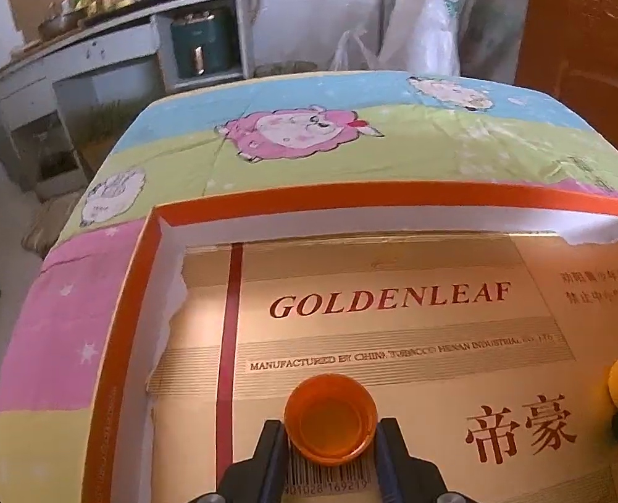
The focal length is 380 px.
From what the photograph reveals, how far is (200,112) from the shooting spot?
0.361m

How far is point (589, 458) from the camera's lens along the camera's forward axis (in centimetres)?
9.8

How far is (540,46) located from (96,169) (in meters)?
1.728

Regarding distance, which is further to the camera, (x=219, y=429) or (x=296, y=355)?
(x=296, y=355)

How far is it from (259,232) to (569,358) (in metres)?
0.156

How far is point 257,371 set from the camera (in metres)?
0.138

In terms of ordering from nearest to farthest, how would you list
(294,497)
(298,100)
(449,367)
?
(294,497) → (449,367) → (298,100)

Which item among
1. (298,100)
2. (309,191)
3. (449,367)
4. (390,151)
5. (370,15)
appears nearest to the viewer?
(449,367)

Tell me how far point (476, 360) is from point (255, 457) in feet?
0.304

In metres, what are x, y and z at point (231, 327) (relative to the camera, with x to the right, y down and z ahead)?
(-0.033, 0.031, 0.155)

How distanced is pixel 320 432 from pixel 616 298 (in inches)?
6.73

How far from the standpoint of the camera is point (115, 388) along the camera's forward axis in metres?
0.114

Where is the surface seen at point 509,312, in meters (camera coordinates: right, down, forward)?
(0.089, 0.024, 0.151)

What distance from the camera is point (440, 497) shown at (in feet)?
0.223

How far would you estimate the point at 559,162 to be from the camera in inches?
10.67

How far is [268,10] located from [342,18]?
350 millimetres

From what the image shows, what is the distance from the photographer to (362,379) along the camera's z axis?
13.2cm

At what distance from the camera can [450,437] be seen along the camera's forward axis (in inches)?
4.43

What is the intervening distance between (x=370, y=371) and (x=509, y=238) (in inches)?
4.53

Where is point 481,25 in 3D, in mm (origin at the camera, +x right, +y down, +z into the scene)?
(629, -927, 1185)

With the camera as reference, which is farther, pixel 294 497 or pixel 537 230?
pixel 537 230

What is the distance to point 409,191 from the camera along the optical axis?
0.177m

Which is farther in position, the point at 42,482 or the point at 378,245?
the point at 378,245
